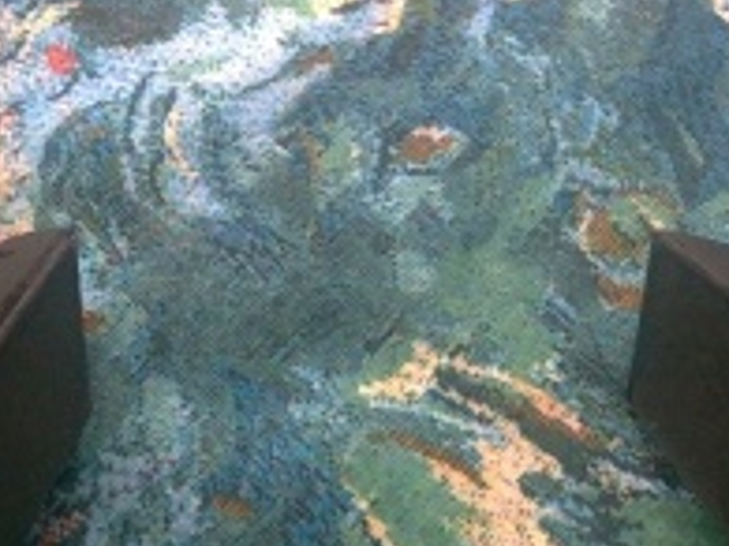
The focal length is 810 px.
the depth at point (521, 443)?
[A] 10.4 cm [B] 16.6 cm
[A]

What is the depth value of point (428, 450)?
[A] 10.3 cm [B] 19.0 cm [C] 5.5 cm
[A]

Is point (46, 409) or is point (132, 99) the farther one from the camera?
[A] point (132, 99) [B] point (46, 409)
[A]

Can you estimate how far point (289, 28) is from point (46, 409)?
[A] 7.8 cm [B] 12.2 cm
[A]

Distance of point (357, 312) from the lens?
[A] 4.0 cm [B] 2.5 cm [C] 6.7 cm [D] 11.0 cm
[D]

